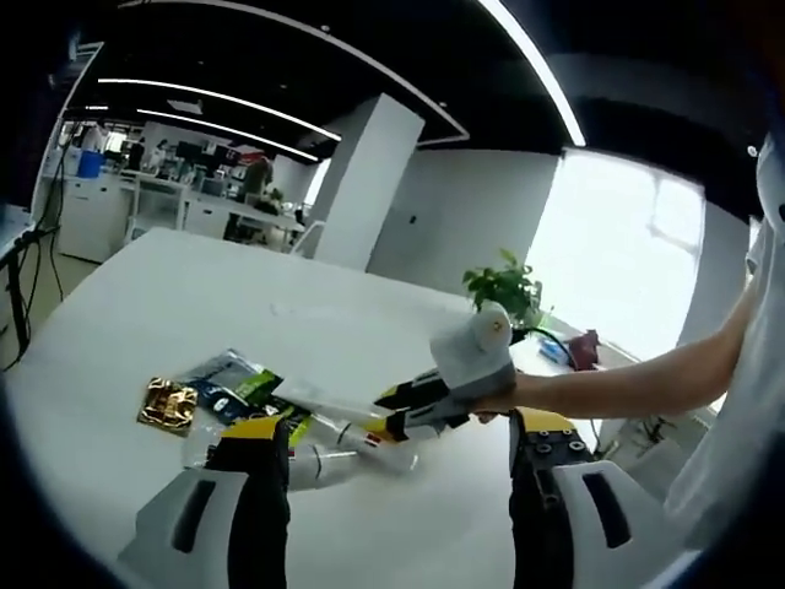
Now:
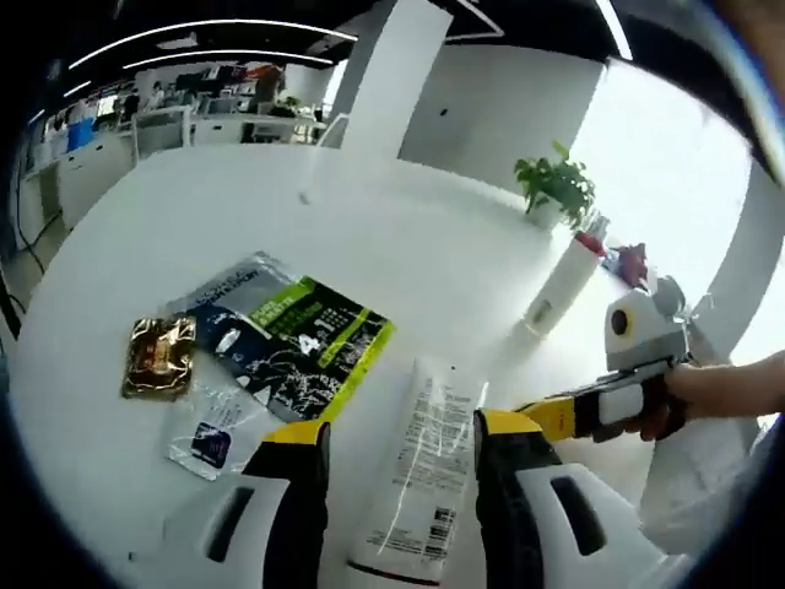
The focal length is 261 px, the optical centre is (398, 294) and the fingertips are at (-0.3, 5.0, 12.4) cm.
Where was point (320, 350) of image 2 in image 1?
[279, 414]
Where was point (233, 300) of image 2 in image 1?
[220, 379]
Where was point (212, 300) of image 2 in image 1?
[206, 378]
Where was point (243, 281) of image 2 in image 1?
[224, 368]
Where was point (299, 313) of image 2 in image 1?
[264, 391]
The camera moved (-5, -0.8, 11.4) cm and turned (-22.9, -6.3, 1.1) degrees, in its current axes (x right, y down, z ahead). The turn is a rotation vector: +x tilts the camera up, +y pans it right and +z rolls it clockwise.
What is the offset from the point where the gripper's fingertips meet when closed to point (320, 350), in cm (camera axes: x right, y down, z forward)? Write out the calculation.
Same point in image 1: (279, 414)
Lens distortion: too large to triangulate
Depth ≈ 17.6 cm
Right of the camera ≈ -5.5 cm
Down from the camera ≈ 4.0 cm
Offset = (right, down, depth) - fingertips = (-5.5, 4.0, 17.6) - (-0.3, 5.0, 12.4) = (-5.2, -1.0, 5.2) cm
Between the fingers? no
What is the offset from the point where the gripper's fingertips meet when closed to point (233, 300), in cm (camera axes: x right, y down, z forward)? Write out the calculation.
Same point in image 1: (220, 379)
Lens distortion: too large to triangulate
Depth ≈ 18.1 cm
Right of the camera ≈ -13.4 cm
Down from the camera ≈ 0.5 cm
Offset = (right, down, depth) - fingertips = (-13.4, 0.5, 18.1) - (-0.3, 5.0, 12.4) = (-13.1, -4.5, 5.7) cm
Between the fingers? no
